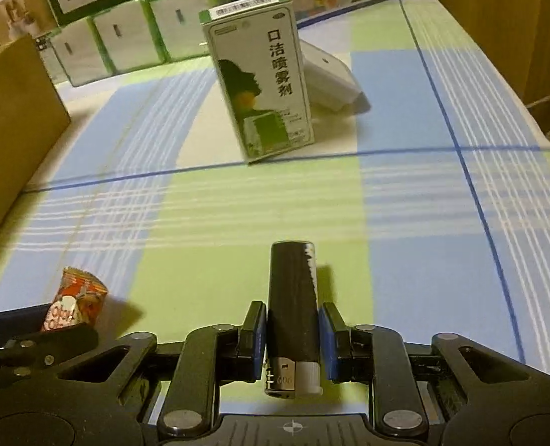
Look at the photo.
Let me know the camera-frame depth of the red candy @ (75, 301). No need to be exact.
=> 18 cm
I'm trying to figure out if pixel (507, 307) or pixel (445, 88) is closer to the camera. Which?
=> pixel (507, 307)
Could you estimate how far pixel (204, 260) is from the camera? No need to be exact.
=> 23 cm
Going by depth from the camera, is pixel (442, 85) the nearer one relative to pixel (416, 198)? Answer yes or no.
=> no
